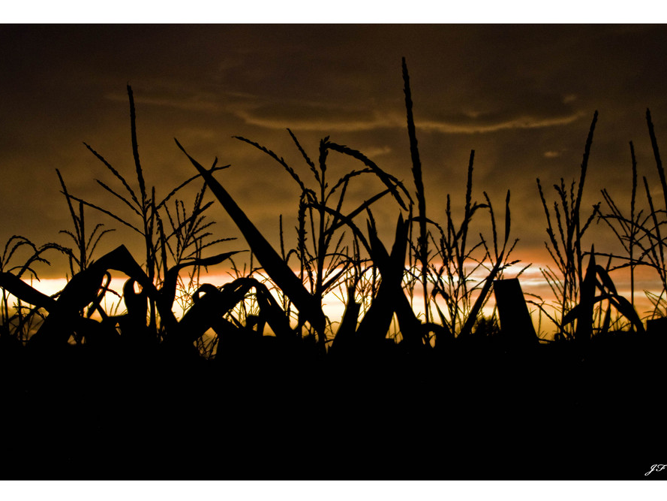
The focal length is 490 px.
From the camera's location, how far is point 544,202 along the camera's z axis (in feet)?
6.12

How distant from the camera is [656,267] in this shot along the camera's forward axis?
159 centimetres

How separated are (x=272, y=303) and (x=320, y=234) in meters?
0.18

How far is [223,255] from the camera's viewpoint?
1234mm

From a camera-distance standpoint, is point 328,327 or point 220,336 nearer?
point 220,336

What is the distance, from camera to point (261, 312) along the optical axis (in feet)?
3.49

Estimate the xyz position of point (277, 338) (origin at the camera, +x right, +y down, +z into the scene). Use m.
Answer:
(-0.11, 0.17, 0.96)

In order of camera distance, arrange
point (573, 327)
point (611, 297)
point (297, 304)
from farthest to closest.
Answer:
point (573, 327)
point (611, 297)
point (297, 304)

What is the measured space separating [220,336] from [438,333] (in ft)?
1.55

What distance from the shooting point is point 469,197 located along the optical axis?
1.33 m

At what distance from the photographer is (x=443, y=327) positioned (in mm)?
1106

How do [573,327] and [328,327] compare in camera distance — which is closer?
[573,327]

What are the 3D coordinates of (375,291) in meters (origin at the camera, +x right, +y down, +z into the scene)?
(0.13, 0.12, 1.48)

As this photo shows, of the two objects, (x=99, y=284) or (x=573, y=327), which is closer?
(x=99, y=284)

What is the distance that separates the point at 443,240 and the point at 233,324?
2.71ft

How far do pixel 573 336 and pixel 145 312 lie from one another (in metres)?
1.11

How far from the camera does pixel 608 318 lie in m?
1.46

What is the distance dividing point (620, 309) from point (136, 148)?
1.28 metres

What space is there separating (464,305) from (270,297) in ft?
3.14

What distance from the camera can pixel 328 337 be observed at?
1.92 m

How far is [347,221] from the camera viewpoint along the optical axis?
100cm

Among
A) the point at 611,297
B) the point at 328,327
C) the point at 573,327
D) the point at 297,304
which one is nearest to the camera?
the point at 297,304

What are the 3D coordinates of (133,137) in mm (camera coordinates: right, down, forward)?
(-504, -286, 1218)
